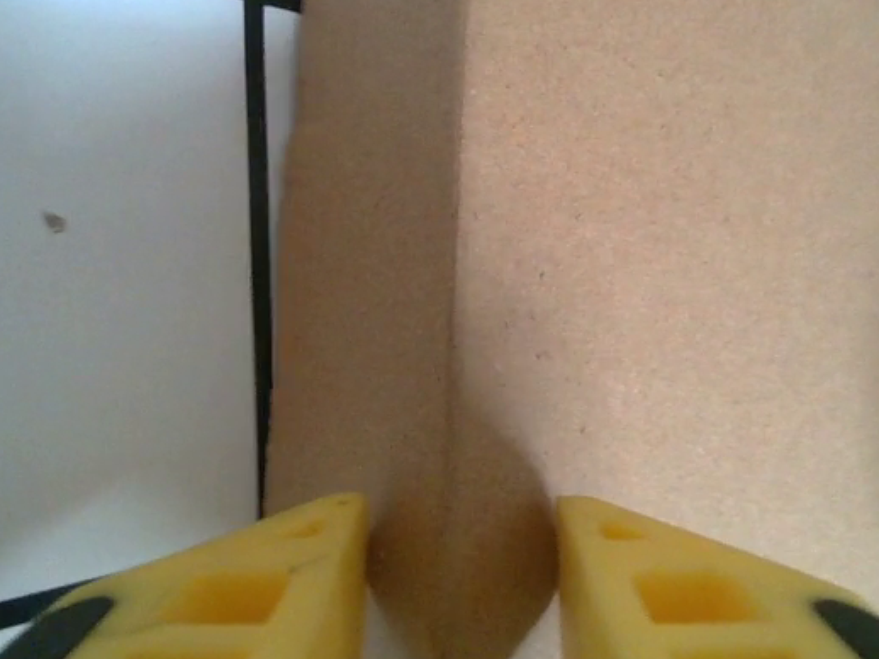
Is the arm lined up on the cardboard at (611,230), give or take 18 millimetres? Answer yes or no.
No.

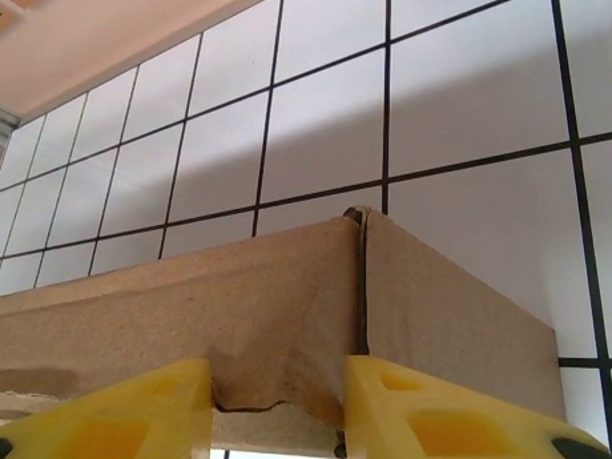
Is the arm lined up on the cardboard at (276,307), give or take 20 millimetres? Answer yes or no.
Yes.

